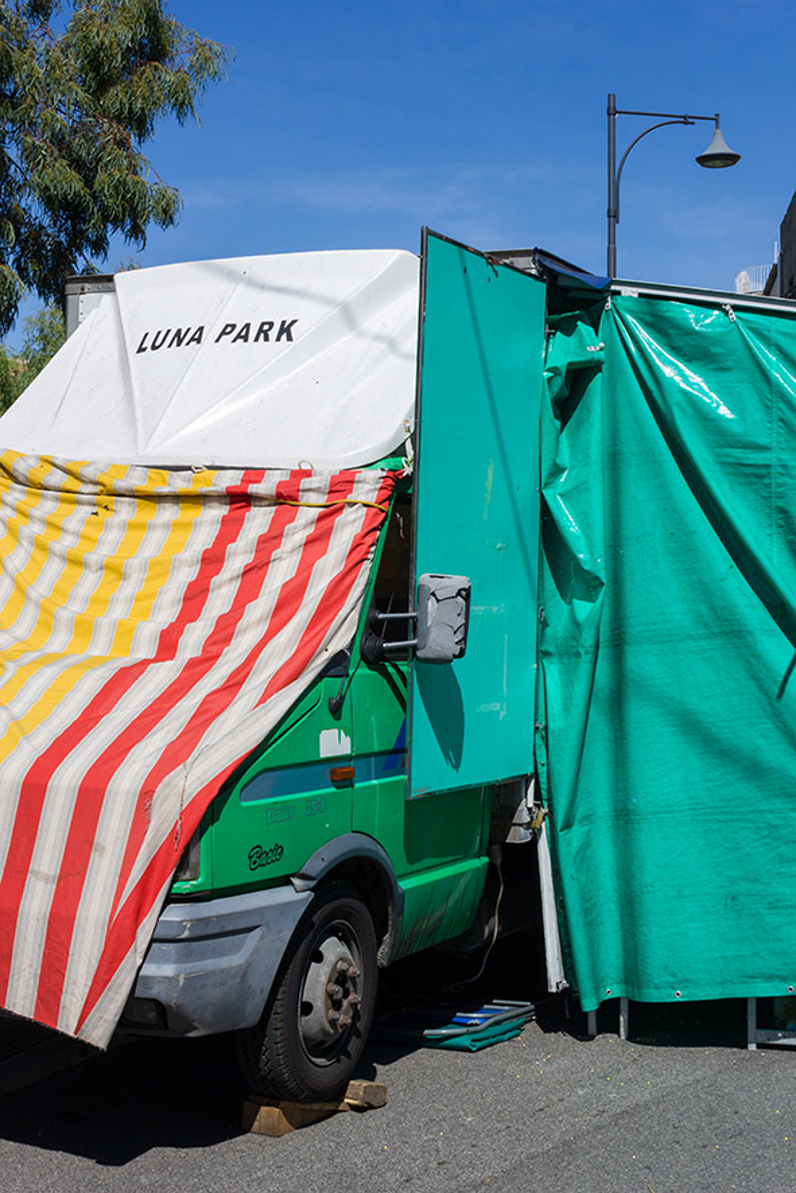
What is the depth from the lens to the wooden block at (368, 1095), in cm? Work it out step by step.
Edges: (344, 1096), (387, 1096)
Physical size across the view ≈ 16.2 cm
Apparent size = 387 − 344 = 43 px
Focal length ≈ 1330 px
Distance from the camera = focal length × physical size ÷ apparent size = 1330 × 16.2 ÷ 43 = 501.1 cm
